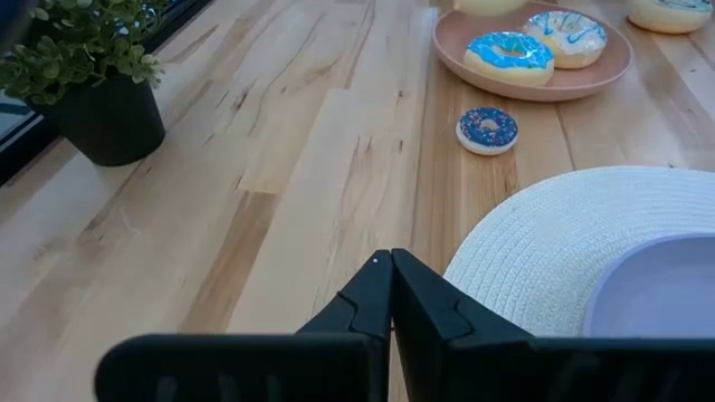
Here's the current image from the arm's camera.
Down or up in the picture: which way must the tiny blue sprinkled donut @ <487, 132> go to end up at the tiny white donut @ <572, 34>?
[A] up
[B] down
[A] up
Is the tiny blue sprinkled donut @ <487, 132> too wide relative to a 3 centimetres gripper opening?
[A] Yes
[B] No
[A] Yes
camera frame: the location of the tiny blue sprinkled donut @ <487, 132> relative to the tiny teal-blue sprinkled donut @ <512, 42>, as left/right, up/down, forward/back distances?
[A] 4.1 centimetres to the left, 9.4 centimetres down, 4.9 centimetres back
[B] 4.1 centimetres to the right, 9.4 centimetres down, 4.9 centimetres back
[C] 4.1 centimetres to the left, 9.4 centimetres up, 4.9 centimetres back
[D] 4.1 centimetres to the right, 9.4 centimetres up, 4.9 centimetres back
[A] 4.1 centimetres to the left, 9.4 centimetres down, 4.9 centimetres back
Horizontal centring check: should the tiny white donut @ <572, 34> move left or right, with the camera held still?
[A] left
[B] right
[A] left
